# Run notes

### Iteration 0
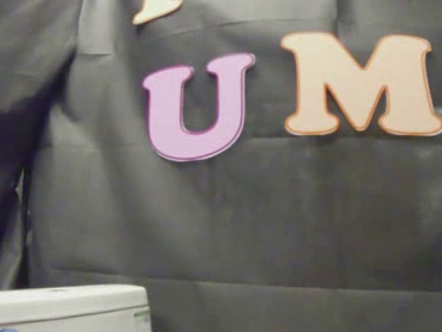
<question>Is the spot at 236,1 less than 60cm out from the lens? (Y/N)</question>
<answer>N</answer>
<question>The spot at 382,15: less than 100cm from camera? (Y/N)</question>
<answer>Y</answer>
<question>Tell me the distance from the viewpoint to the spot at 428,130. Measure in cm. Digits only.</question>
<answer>68.1</answer>

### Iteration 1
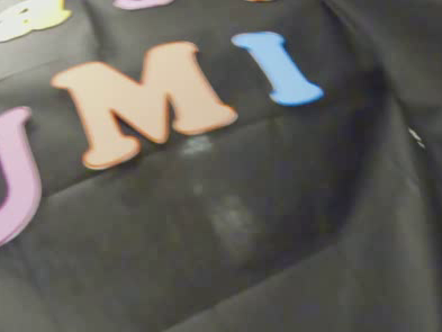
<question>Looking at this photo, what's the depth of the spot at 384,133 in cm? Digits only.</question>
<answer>87.3</answer>
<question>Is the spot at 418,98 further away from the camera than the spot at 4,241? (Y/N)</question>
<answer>Y</answer>
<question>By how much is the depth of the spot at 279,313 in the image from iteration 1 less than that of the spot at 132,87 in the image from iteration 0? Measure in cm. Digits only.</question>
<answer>40.1</answer>

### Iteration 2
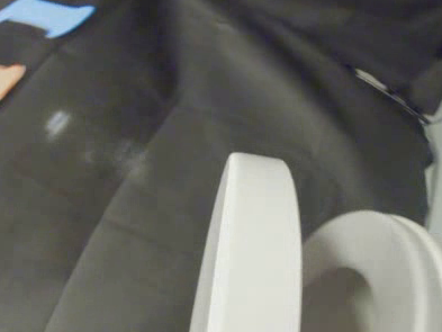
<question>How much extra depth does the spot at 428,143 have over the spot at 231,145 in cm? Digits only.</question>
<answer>13.3</answer>
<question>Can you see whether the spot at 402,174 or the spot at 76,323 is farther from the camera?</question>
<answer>spot at 402,174</answer>
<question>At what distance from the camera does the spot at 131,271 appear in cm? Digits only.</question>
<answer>63.3</answer>

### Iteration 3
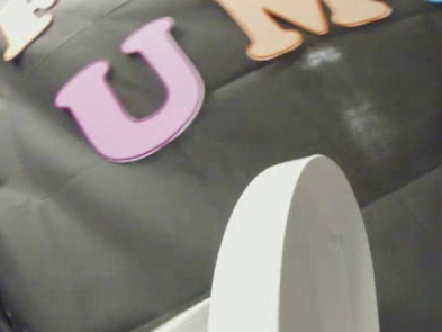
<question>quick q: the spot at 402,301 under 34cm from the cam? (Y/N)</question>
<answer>N</answer>

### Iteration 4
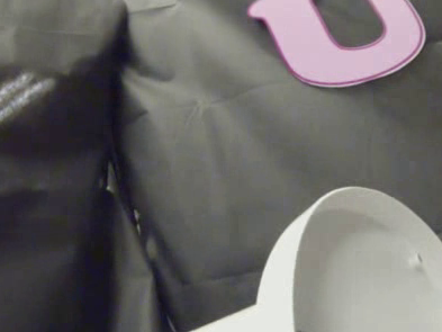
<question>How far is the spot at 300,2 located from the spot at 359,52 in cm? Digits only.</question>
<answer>18.4</answer>
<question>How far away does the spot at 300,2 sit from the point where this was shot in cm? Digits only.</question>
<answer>67.5</answer>
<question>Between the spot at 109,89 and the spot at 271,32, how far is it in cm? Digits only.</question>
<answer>34.7</answer>
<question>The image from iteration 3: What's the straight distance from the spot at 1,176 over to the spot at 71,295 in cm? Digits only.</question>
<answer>36.7</answer>

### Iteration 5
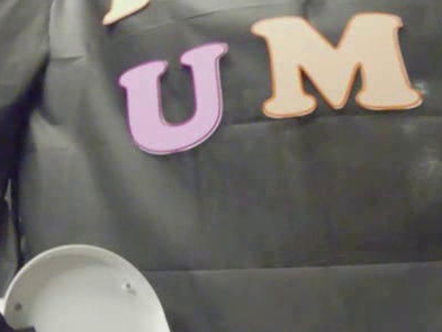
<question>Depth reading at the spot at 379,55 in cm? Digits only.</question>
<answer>73.8</answer>
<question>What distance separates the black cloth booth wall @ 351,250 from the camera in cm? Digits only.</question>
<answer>69.2</answer>
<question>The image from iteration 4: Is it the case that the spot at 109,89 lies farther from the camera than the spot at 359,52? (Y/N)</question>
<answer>Y</answer>
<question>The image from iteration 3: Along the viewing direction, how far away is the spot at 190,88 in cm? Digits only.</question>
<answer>71.2</answer>
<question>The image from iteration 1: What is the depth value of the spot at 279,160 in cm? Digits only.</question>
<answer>77.0</answer>
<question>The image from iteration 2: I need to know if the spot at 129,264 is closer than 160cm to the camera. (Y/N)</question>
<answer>Y</answer>
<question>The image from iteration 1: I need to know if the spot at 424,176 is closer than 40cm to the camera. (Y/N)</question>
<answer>N</answer>
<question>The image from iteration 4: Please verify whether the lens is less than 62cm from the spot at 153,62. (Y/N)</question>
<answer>N</answer>
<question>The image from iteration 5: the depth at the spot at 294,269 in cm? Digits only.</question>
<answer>72.1</answer>
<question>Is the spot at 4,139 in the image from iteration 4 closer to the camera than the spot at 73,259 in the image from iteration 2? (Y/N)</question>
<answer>Y</answer>
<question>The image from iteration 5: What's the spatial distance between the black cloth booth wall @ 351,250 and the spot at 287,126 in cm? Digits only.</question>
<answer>33.0</answer>
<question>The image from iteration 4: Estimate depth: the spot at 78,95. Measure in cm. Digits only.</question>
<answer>66.1</answer>
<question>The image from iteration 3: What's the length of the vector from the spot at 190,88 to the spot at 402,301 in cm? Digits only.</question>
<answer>60.0</answer>
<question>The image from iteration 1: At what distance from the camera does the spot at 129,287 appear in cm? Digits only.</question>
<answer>61.0</answer>
